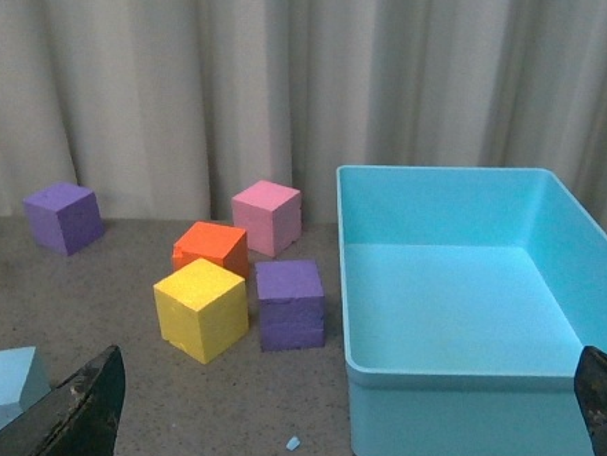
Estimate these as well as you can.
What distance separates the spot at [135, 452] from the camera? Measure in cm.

40.5 centimetres

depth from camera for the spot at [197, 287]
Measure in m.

0.485 metres

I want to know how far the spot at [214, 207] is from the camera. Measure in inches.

29.5 inches

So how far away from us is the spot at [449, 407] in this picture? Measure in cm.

35.7 centimetres

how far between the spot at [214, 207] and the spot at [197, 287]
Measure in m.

0.278 metres

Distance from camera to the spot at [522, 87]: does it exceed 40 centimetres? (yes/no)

yes

